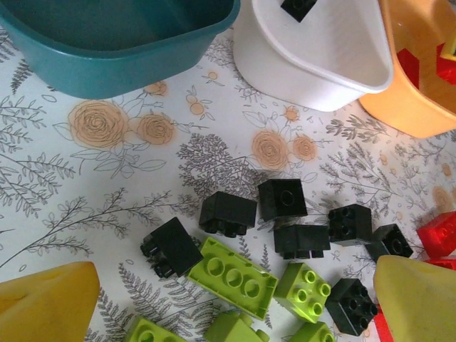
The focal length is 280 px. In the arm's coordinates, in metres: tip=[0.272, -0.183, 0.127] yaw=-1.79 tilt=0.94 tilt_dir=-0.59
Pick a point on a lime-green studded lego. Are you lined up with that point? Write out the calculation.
Lime-green studded lego: at (225, 273)
Going straight down, the gripper lands at: (170, 280)
Gap right in the picture ≈ 0.042 m
Gap up in the picture ≈ 0.004 m
Picture right, in the arm's axes = (cos(yaw), sin(yaw)) = (cos(-1.79), sin(-1.79)) = (-0.217, -0.976)
Picture up, in the arm's axes = (-sin(yaw), cos(yaw)) = (0.976, -0.217)
Move = gap right × picture right + gap up × picture up = 0.042 × (-0.217, -0.976) + 0.004 × (0.976, -0.217) = (-0.005, -0.042) m
New position = tip + move = (0.272, -0.183) + (-0.005, -0.042) = (0.267, -0.225) m
Length of the move = √((-0.005)² + (-0.042)²) = 0.042 m
Lined up (within 0.02 m)? 0.042 ≥ 0.02, so no
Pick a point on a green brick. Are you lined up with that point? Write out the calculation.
Green brick: at (230, 327)
Going straight down, the gripper lands at: (170, 280)
Gap right in the picture ≈ 0.038 m
Gap up in the picture ≈ -0.027 m
Picture right, in the arm's axes = (cos(yaw), sin(yaw)) = (cos(-1.79), sin(-1.79)) = (-0.217, -0.976)
Picture up, in the arm's axes = (-sin(yaw), cos(yaw)) = (0.976, -0.217)
Move = gap right × picture right + gap up × picture up = 0.038 × (-0.217, -0.976) + (-0.027) × (0.976, -0.217) = (-0.035, -0.031) m
New position = tip + move = (0.272, -0.183) + (-0.035, -0.031) = (0.237, -0.214) m
Length of the move = √((-0.035)² + (-0.031)²) = 0.047 m
Lined up (within 0.02 m)? 0.047 ≥ 0.02, so no
